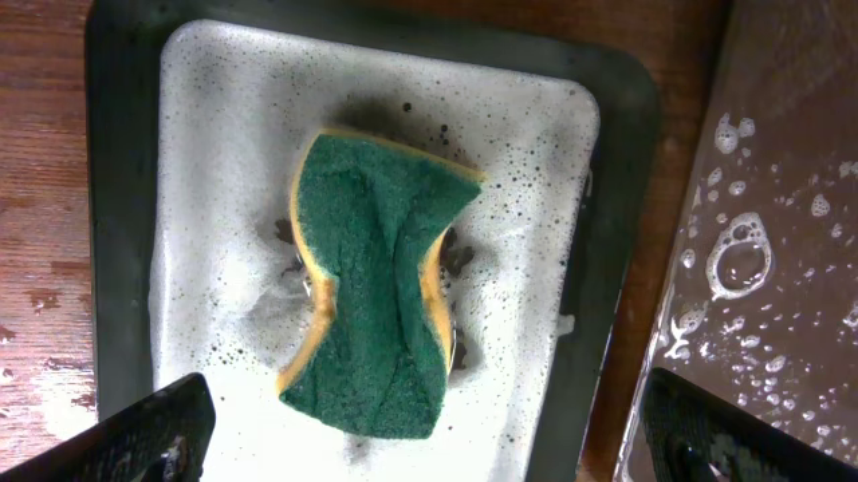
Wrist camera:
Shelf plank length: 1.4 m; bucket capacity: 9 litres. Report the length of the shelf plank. 1.4 m
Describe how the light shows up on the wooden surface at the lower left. A bright white glare reflects off the wet wood there.
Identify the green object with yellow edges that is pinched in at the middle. It is a sponge with a green scouring side.
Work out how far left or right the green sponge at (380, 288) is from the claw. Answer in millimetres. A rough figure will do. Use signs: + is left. +18
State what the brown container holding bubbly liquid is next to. It is next to the dark-rimmed tray, on its right.
